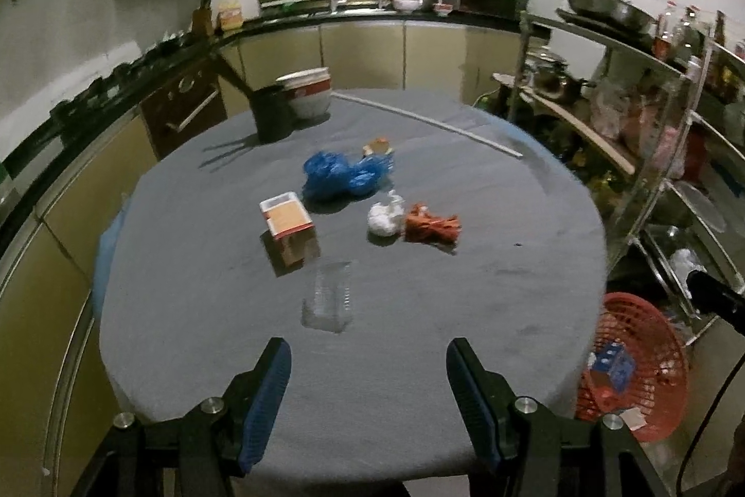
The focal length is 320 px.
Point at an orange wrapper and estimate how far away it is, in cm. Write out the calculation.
Position in the image: (430, 229)
Opposite edges: (404, 220), (459, 233)
Size in the image = √((459 − 404)² + (233 − 220)²) = 57 px
Actual size ≈ 6.9 cm
Depth = focal length × actual size ÷ size in the image = 320 × 6.9 ÷ 57 = 38.7 cm
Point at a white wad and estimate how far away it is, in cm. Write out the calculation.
Position in the image: (384, 220)
Opposite edges: (367, 213), (405, 213)
Size in the image = 405 − 367 = 38 px
Actual size ≈ 4.5 cm
Depth = focal length × actual size ÷ size in the image = 320 × 4.5 ÷ 38 = 37.9 cm
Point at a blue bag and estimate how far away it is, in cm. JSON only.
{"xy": [347, 172], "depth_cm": 40.8}
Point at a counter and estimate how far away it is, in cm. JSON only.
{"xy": [202, 280], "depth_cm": 34.9}
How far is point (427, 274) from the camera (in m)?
0.344
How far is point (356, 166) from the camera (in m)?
0.433
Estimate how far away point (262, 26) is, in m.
1.212
